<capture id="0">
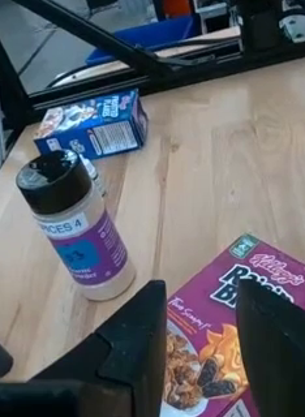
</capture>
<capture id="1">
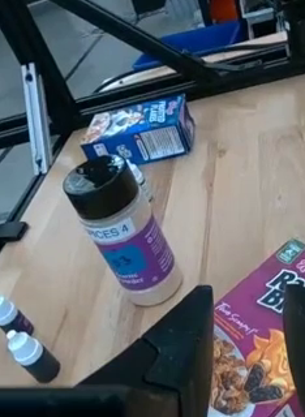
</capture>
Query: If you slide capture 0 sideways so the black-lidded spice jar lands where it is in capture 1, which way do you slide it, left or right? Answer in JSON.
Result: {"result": "right"}
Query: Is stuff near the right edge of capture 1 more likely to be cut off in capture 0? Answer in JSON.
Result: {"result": "no"}
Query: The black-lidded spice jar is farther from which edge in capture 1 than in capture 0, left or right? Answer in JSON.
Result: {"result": "left"}
